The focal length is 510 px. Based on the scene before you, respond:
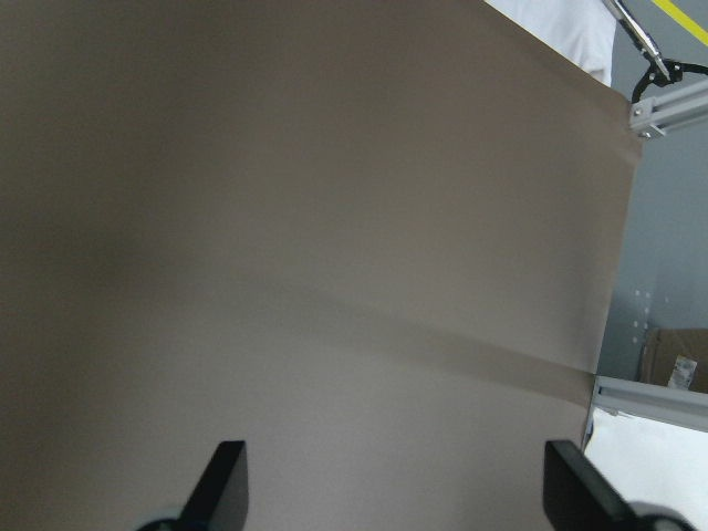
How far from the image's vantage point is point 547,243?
0.447 metres

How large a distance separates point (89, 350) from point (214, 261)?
0.089 meters

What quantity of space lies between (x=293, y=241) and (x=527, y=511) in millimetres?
279

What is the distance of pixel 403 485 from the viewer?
363 mm

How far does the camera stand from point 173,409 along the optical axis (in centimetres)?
31.1

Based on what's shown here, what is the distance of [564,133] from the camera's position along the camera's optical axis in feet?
1.533

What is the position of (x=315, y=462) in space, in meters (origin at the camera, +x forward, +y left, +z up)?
(0.340, 0.026, -0.133)

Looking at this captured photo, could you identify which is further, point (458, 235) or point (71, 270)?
point (458, 235)

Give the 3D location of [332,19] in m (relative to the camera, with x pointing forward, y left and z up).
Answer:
(0.394, 0.018, 0.188)

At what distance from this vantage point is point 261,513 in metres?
0.322

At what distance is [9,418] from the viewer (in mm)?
276

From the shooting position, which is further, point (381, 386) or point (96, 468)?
point (381, 386)

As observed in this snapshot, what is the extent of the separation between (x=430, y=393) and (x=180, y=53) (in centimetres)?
29.9

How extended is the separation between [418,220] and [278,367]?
0.157 metres

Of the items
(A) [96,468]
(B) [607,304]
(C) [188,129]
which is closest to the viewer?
(A) [96,468]

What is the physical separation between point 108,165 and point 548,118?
0.365 meters

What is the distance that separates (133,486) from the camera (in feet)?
0.969

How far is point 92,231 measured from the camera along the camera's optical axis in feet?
1.014

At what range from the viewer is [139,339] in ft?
1.016

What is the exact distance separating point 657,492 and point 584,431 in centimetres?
10.5

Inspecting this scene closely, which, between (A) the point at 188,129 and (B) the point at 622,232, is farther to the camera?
(B) the point at 622,232

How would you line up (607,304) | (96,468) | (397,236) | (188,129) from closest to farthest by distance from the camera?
1. (96,468)
2. (188,129)
3. (397,236)
4. (607,304)

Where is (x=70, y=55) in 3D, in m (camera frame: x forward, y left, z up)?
(0.318, 0.178, 0.130)
